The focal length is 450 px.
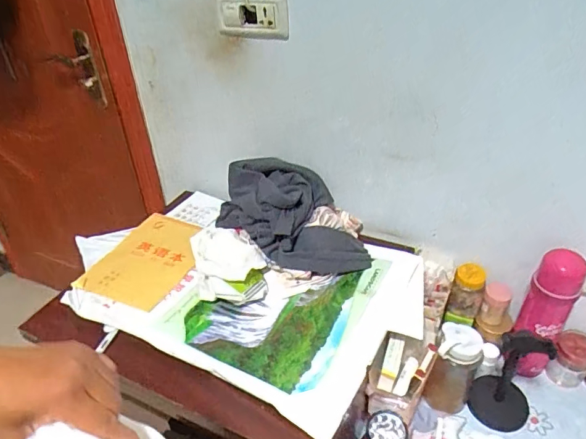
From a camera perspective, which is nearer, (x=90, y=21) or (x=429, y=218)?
(x=429, y=218)

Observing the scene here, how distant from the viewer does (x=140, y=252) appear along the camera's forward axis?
0.955 metres

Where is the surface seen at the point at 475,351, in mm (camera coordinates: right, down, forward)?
(323, 233, 790)

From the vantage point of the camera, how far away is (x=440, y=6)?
68.2 cm

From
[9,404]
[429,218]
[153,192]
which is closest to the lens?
[9,404]

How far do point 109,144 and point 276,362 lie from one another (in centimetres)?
99.5

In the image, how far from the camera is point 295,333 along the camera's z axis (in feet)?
2.549

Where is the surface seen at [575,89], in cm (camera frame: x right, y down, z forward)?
(47.8, -22.1, 75.5)

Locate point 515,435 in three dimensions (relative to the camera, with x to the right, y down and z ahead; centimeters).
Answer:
(41.8, 40.5, 83.7)

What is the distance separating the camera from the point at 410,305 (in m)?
0.824

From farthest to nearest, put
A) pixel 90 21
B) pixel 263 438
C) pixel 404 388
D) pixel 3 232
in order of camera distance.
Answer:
pixel 3 232 → pixel 90 21 → pixel 404 388 → pixel 263 438

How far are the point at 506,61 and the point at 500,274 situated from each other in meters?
0.413

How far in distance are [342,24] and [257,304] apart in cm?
51.1

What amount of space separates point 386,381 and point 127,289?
1.719ft

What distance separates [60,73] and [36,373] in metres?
1.084

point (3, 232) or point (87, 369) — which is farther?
point (3, 232)

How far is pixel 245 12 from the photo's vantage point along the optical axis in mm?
840

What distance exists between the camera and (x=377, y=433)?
793 millimetres

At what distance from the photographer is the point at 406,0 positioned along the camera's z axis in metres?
0.652

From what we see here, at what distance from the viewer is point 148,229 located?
3.345 feet

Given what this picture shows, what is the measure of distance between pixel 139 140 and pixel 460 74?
0.920m

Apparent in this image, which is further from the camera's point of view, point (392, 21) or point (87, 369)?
point (392, 21)

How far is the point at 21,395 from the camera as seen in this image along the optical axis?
31.6 centimetres
